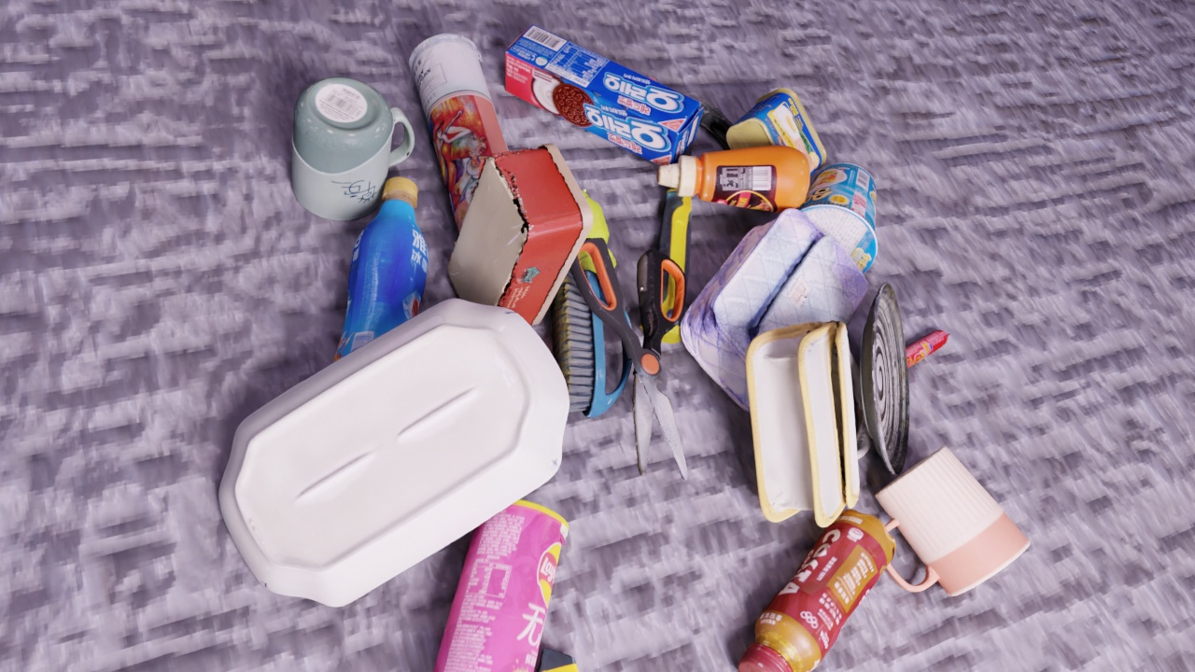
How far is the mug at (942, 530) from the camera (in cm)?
76.5
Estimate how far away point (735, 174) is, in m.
0.830
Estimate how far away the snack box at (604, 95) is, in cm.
88.8
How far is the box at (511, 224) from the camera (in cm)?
71.4
